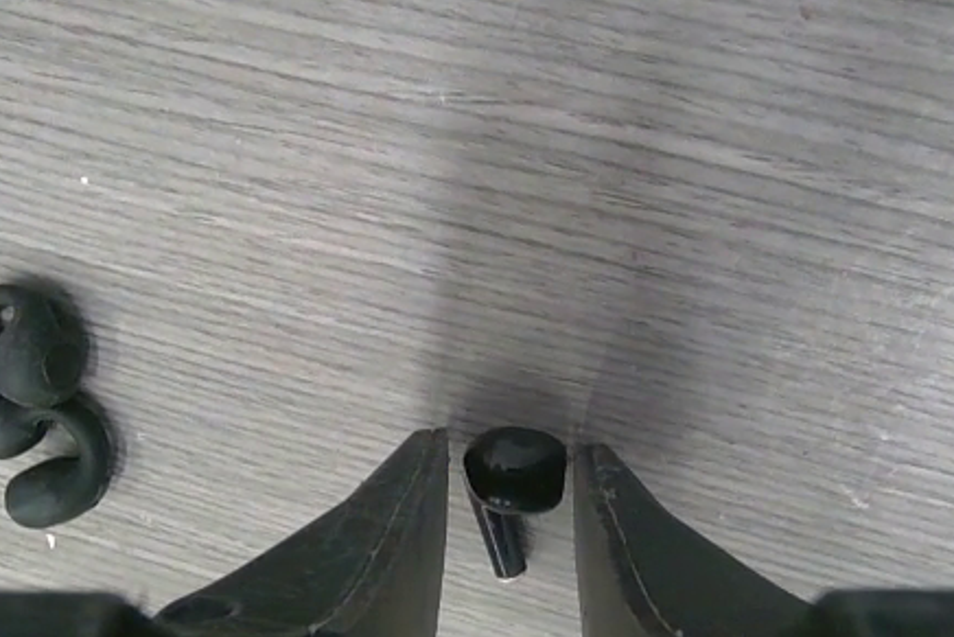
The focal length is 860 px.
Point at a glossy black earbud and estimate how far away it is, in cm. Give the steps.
Location: (20, 349)
Endpoints: (9, 399), (22, 288)
Apparent size = √((22 − 9)² + (399 − 288)²) = 112 px
Physical size ≈ 2.0 cm
Distance = focal length × physical size ÷ apparent size = 860 × 2.0 ÷ 112 = 15.4 cm
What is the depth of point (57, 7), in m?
0.141
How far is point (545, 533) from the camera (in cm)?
15.8
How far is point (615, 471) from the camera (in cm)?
12.5
